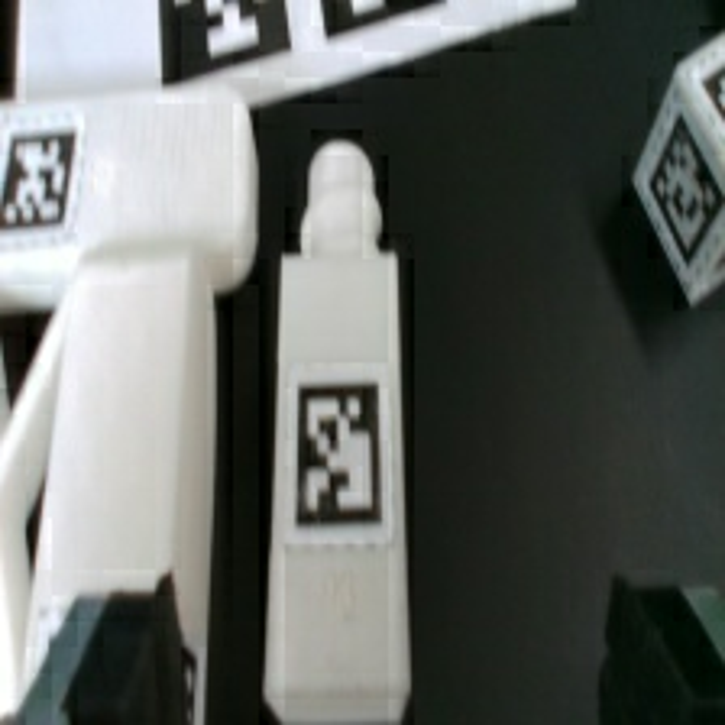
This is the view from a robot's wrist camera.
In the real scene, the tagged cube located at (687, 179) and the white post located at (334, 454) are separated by 5 inches, point to point.
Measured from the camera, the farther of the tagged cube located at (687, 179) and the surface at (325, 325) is the tagged cube located at (687, 179).
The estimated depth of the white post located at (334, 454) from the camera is 5 inches.
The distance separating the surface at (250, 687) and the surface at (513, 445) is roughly 3 inches.
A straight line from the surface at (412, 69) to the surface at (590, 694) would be 5 inches long.
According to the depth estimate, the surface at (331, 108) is 7 inches from the camera.
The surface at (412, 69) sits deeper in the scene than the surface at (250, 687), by 2 inches.
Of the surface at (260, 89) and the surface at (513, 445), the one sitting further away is the surface at (260, 89).
